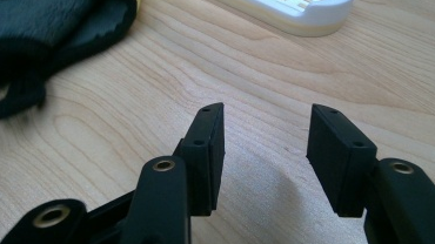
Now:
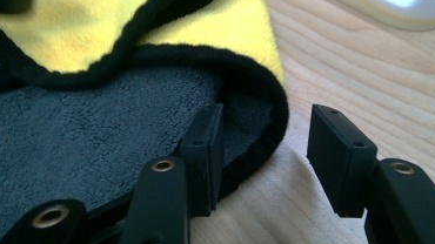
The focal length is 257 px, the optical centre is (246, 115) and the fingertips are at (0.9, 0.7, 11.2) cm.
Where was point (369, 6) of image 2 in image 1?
[271, 17]
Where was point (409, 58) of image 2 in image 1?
[304, 60]
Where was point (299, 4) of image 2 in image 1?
[210, 18]
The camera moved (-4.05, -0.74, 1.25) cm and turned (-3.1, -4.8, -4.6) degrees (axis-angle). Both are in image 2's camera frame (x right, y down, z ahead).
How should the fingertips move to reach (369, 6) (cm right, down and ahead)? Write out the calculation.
Match in image 1: (271, 17)
Lens distortion: small
Corrected for the turn = (271, 17) rotated by (3.1, 4.8, 4.6) degrees = (302, 3)
Parallax in x = 302 − 369 = -67 px
Pixels from centre = 302 − 246 = 56 px
Depth = (focal length × move right − pixels from centre × move ahead) ÷ parallax = (257 × (-4.05) − 56 × 1.25) ÷ (-67) = (-1040.85 − 70) ÷ (-67) = -1110.85 ÷ (-67) = 16.6 cm
Right of the camera ≈ 8.1 cm
Down from the camera ≈ -7.2 cm
From the fingertips = (right, down, depth) − fingertips = (8.1, -7.2, 16.6) − (0.9, 0.7, 11.2) = (7.2, -7.9, 5.4) cm
Would closing now pinch that exact spot? no
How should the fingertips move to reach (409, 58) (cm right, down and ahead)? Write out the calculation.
Match in image 1: (304, 60)
Lens distortion: small
Corrected for the turn = (304, 60) rotated by (3.1, 4.8, 4.6) degrees = (333, 50)
Parallax in x = 333 − 409 = -76 px
Pixels from centre = 333 − 246 = 87 px
Depth = (focal length × move right − pixels from centre × move ahead) ÷ parallax = (257 × (-4.05) − 87 × 1.25) ÷ (-76) = (-1040.85 − 108.75) ÷ (-76) = -1149.6 ÷ (-76) = 15.1 cm
Right of the camera = (x − centre x) × depth ÷ focal length = (409 − 246) × 15.1 ÷ 257 = 9.6 cm
Down from the camera = (y − centre y) × depth ÷ focal length = (58 − 115) × 15.1 ÷ 257 = -3.3 cm
From the fingertips = (right, down, depth) − fingertips = (9.6, -3.3, 15.1) − (0.9, 0.7, 11.2) = (8.7, -4.0, 3.9) cm
Would closing now pinch that exact spot? no
